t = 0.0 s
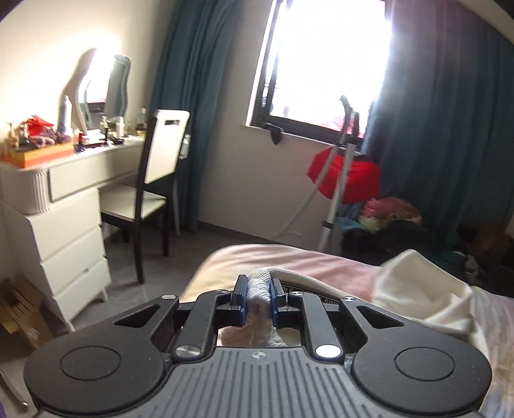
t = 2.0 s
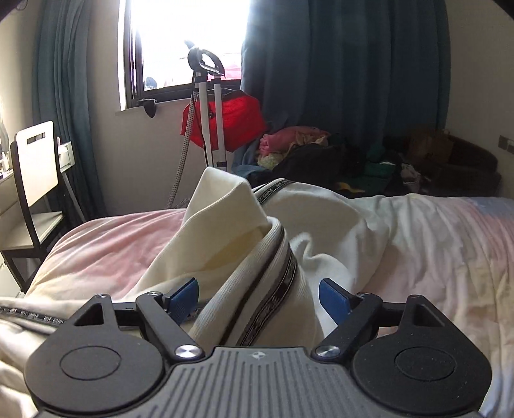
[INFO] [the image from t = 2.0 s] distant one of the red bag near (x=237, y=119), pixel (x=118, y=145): pixel (x=118, y=145)
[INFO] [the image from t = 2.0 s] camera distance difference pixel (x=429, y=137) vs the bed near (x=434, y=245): 75.0 cm
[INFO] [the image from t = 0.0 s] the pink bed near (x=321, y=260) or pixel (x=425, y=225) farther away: pixel (x=425, y=225)
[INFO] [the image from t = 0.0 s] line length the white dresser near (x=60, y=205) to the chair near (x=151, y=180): 48.7 cm
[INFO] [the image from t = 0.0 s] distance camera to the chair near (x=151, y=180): 106.2 cm
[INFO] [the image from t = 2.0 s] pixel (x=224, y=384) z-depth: 4.8 cm
